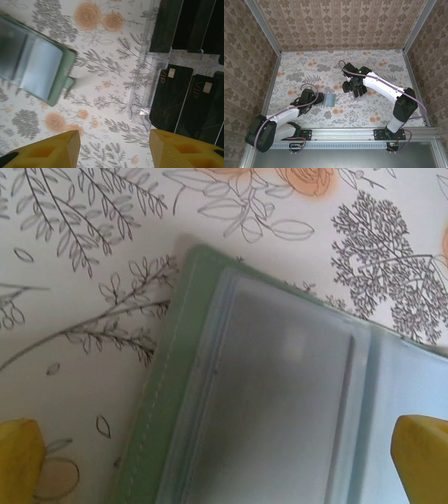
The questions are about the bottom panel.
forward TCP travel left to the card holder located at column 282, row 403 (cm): 2
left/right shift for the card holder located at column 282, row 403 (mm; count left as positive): -22
